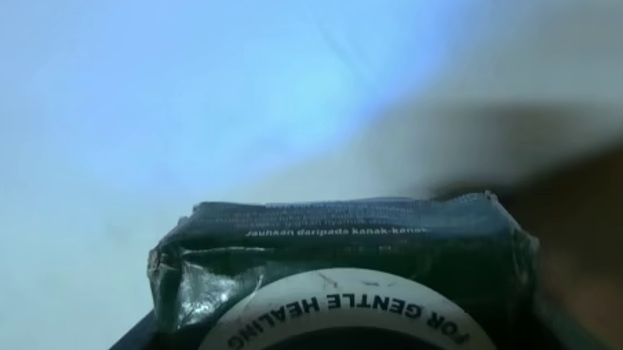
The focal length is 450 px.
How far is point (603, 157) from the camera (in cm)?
26.9
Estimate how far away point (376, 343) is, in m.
0.070
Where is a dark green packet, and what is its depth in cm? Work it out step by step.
Position in the image: (342, 306)
Edges: (155, 307), (534, 302)
Size in pixels = sqrt((534 - 155)**2 + (307 - 302)**2) = 379 px
True size ~ 6.1 cm
Distance = focal length * true size / size in pixels = 450 * 6.1 / 379 = 7.2 cm
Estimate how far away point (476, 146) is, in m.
0.244
